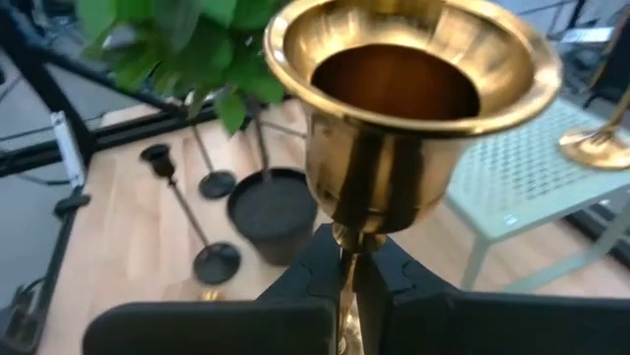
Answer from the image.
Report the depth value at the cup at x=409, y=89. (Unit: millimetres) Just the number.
84
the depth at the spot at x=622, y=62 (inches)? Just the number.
71.8
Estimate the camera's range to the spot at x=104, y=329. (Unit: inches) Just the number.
1.4
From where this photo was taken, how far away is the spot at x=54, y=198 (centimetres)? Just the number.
61.8
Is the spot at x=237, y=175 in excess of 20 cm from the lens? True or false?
True.
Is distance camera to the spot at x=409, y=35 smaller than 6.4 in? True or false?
True.
